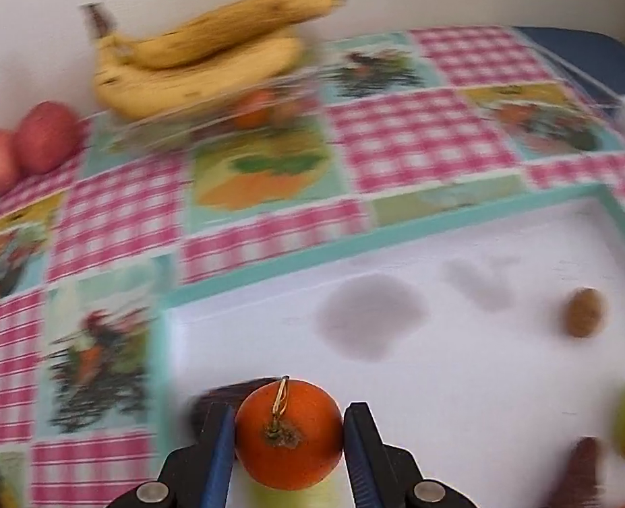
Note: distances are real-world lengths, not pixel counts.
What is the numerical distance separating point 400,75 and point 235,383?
307 millimetres

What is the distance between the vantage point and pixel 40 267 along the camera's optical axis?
0.283 meters

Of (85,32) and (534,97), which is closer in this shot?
(534,97)

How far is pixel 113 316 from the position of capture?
247 mm

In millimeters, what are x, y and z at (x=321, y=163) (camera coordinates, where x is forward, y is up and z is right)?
(289, 64, 7)

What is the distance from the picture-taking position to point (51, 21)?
12.85 inches

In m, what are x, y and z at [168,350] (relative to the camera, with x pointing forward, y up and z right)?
(0.210, -0.051, -0.078)

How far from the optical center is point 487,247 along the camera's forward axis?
0.233 m

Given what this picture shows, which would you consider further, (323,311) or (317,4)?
(317,4)

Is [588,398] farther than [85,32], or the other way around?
[85,32]

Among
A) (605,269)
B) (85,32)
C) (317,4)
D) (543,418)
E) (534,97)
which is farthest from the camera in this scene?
(85,32)

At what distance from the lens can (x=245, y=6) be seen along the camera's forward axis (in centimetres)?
28.4

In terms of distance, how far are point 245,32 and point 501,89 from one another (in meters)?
0.228

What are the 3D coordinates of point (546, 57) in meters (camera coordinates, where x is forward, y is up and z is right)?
(0.359, 0.219, 0.252)

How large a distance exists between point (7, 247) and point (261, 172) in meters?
0.247

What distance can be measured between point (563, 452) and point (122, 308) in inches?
10.75

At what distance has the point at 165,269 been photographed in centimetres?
25.9

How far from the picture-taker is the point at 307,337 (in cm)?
21.7

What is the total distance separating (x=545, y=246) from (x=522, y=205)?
0.032 metres

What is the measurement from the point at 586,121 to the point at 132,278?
38.4 cm

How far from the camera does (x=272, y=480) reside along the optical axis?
10.8 centimetres

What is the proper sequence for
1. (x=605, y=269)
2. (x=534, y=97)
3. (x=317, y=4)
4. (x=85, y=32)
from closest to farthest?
(x=605, y=269), (x=317, y=4), (x=534, y=97), (x=85, y=32)

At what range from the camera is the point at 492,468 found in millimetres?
163
